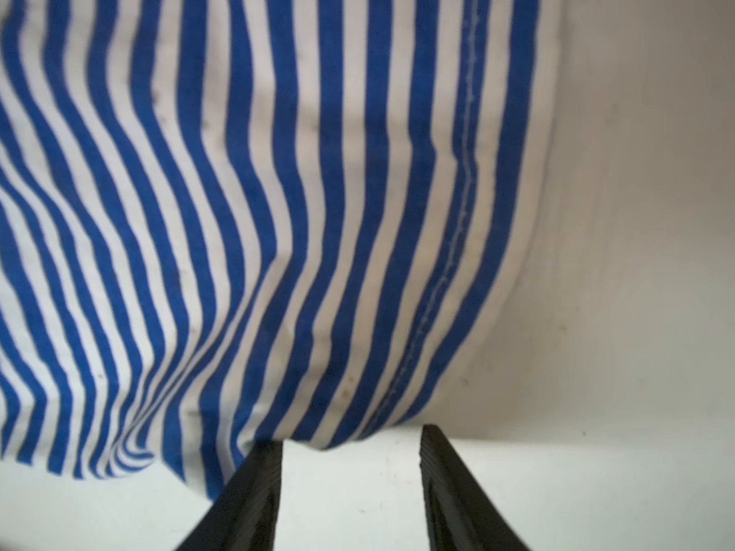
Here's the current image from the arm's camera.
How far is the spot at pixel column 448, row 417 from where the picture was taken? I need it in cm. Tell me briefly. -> About 10.0 cm from the camera.
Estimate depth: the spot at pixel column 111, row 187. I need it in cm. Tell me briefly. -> 6.2 cm from the camera.
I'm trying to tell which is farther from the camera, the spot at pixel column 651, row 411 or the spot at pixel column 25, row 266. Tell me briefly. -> The spot at pixel column 651, row 411 is further.
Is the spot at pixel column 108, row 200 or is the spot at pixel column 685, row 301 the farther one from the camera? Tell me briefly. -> The spot at pixel column 685, row 301 is further away.
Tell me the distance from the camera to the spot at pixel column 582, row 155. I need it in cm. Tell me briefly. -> Looks like 7.1 cm.
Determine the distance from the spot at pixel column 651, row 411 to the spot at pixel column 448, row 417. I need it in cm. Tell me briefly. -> Close to 5.9 cm.
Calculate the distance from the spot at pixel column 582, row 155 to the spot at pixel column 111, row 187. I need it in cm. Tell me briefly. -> It's about 10.3 cm.
